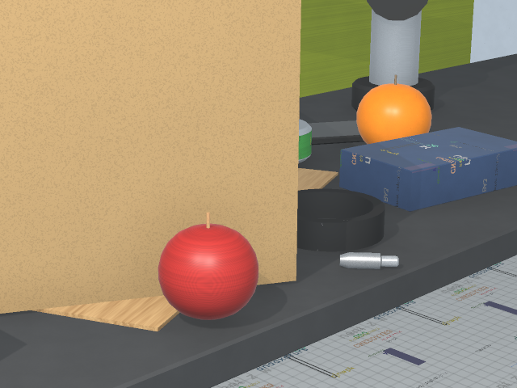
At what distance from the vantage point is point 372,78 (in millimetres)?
1352

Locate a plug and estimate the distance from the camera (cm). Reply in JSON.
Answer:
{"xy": [367, 260], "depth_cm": 81.7}

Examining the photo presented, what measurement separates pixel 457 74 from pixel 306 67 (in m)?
0.426

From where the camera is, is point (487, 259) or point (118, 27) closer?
point (118, 27)

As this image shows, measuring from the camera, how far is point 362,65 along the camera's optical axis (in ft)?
6.857

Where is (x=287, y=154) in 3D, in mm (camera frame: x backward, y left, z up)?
(-762, -21, 28)

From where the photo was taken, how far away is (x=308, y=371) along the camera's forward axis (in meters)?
2.016

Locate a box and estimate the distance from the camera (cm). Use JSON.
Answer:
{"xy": [430, 167], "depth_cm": 96.3}

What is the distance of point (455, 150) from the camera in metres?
1.020

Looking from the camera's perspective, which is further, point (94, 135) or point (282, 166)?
point (282, 166)

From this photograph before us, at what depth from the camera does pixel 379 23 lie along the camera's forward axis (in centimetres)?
132.5

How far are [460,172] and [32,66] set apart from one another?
449mm

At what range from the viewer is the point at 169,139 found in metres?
0.732

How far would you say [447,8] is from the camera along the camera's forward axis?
2.247 m

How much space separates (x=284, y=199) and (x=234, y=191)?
3.8 centimetres

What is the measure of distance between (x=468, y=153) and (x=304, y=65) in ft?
3.249

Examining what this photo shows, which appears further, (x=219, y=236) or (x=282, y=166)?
(x=282, y=166)

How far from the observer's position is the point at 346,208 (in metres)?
0.926

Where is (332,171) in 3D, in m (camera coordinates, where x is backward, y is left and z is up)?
(-1.078, -0.074, 0.022)
